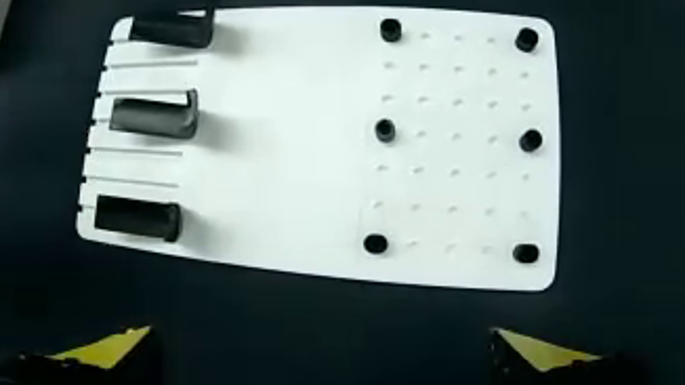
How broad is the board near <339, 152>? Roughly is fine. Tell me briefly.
Maybe 6 inches.
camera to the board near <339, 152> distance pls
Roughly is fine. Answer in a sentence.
It's 10 inches away.
